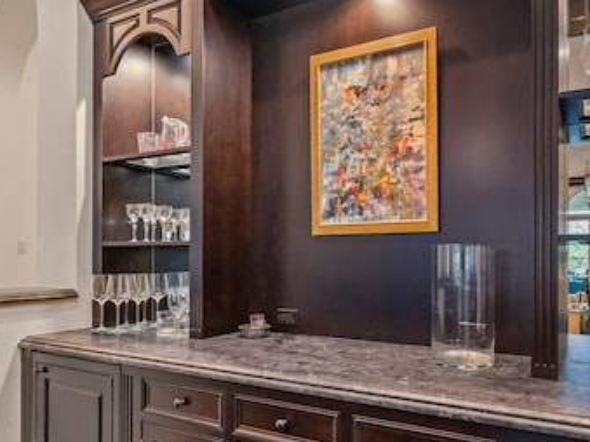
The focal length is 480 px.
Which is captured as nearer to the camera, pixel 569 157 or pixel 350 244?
pixel 569 157

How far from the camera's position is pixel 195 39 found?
2314 millimetres

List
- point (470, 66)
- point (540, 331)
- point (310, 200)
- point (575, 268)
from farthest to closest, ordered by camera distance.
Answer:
1. point (310, 200)
2. point (470, 66)
3. point (575, 268)
4. point (540, 331)

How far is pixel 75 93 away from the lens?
2823mm

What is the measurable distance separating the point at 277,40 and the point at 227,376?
1.64 meters

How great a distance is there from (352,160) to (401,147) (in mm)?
237

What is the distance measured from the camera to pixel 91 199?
2.76 m

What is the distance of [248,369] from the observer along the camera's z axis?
158 cm

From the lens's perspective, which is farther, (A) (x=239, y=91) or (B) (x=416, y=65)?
(A) (x=239, y=91)

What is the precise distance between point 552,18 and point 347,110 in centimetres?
97

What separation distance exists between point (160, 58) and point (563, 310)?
2484 millimetres

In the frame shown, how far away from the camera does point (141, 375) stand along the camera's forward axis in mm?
1877

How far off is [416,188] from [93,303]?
5.95 feet

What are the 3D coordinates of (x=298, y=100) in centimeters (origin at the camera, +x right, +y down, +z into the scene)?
(4, -57, 236)

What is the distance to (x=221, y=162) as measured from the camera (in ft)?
7.63

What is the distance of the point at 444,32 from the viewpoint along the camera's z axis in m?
1.93

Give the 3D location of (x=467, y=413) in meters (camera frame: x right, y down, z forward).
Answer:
(0.43, 0.48, 1.11)

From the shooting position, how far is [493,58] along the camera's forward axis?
5.92 ft

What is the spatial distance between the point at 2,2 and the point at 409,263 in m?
3.69

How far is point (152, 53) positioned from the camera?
290 cm

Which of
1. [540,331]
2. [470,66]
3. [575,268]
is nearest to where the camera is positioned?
[540,331]

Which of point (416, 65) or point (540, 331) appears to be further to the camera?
point (416, 65)

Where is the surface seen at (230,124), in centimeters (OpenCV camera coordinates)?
(-28, -45, 239)
